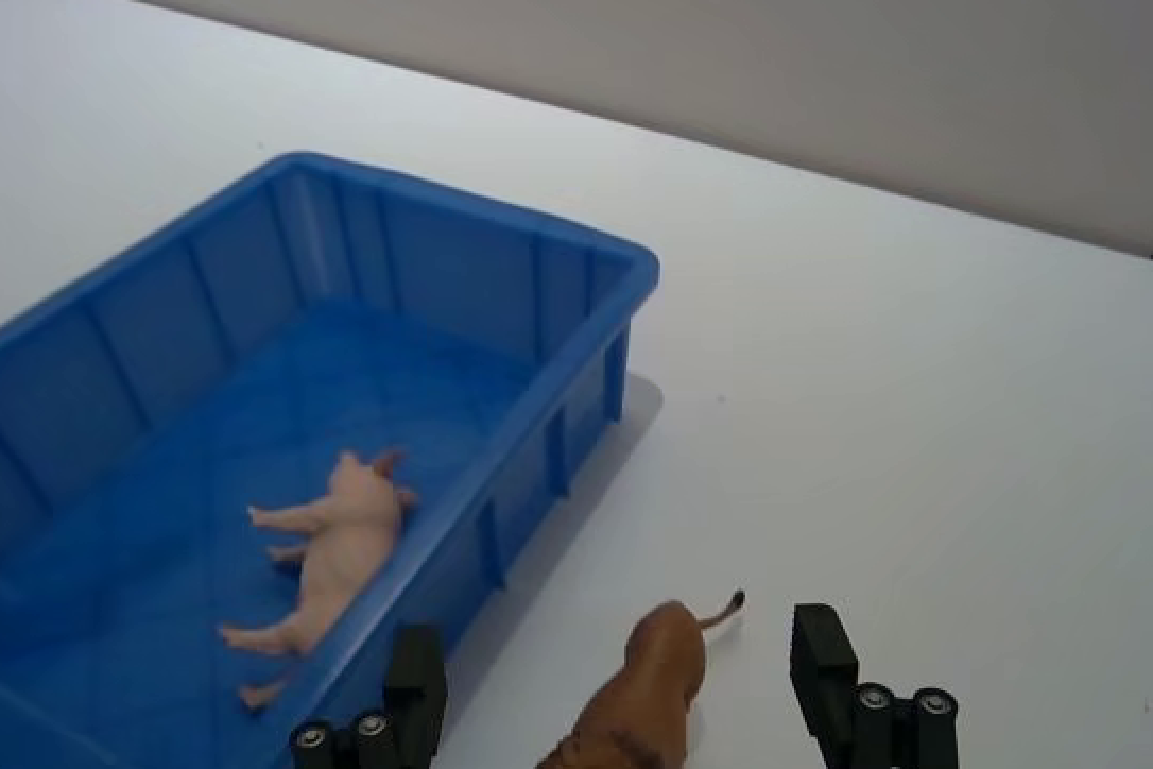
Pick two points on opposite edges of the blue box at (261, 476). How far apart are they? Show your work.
Physical size: about 18.0 cm
Opposite edges: (28, 312), (469, 623)
Size in the image = sqrt((469 - 28)^2 + (623 - 312)^2) = 540 px
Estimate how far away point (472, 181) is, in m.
0.49
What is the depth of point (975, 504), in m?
0.33
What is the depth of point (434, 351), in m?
0.38
